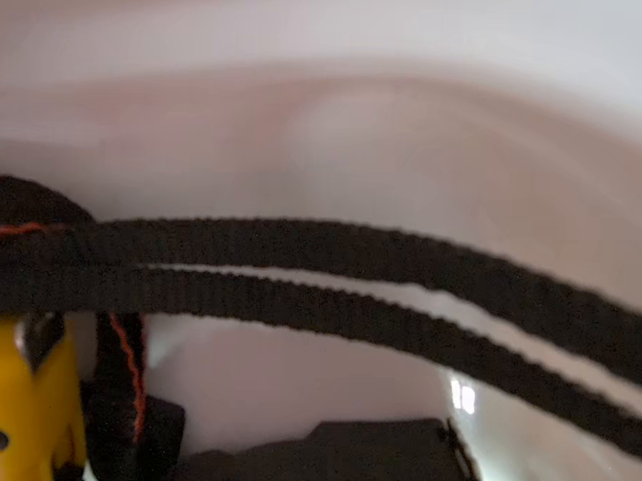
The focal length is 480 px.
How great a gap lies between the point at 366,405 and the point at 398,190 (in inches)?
1.63

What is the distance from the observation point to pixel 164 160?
0.082 metres

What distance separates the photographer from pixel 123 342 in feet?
0.277

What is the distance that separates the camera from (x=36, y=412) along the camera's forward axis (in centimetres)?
7.2

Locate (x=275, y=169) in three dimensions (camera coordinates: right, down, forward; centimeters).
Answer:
(-0.8, -1.1, 8.3)

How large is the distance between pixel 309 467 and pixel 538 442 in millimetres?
51

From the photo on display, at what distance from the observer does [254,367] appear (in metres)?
0.093

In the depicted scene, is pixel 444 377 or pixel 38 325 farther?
pixel 444 377

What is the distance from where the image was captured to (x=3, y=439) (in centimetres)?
6.9

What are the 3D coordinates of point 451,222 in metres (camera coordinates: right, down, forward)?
(0.023, -0.003, 0.087)

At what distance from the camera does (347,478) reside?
0.272ft

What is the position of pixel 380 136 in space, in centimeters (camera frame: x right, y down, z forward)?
(1.0, -1.6, 8.2)

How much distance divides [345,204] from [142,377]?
4.9 cm

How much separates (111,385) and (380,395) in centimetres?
5.2

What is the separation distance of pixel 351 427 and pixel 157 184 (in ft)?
0.191

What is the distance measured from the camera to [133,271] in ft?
0.244

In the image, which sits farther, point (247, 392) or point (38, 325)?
point (247, 392)

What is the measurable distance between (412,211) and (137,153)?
1.90 inches

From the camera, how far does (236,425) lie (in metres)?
0.096

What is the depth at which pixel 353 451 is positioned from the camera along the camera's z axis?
0.294ft
